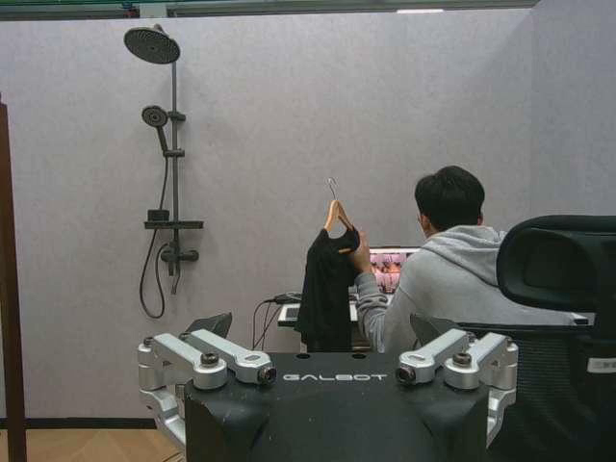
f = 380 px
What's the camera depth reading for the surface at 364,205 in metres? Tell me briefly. Looks like 1.96 metres.
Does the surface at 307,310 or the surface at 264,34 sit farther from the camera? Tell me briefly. The surface at 264,34 is further away.
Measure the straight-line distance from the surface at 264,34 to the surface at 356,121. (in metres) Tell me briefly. Around 0.66 metres.
